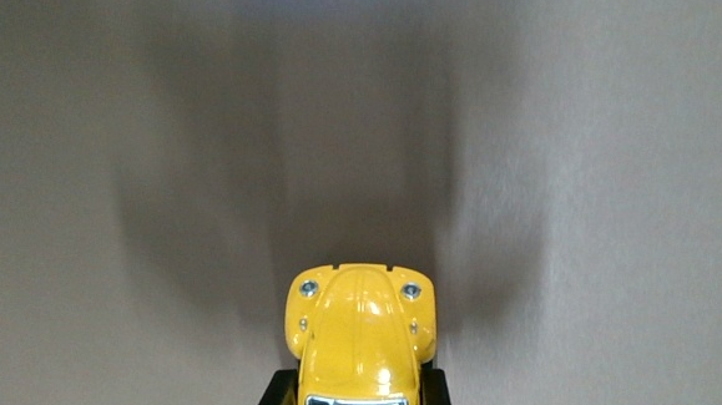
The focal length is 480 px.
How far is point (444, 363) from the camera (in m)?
0.167
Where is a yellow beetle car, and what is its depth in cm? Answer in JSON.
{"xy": [359, 323], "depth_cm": 13.5}
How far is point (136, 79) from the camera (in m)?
0.153
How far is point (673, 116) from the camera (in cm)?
14.3
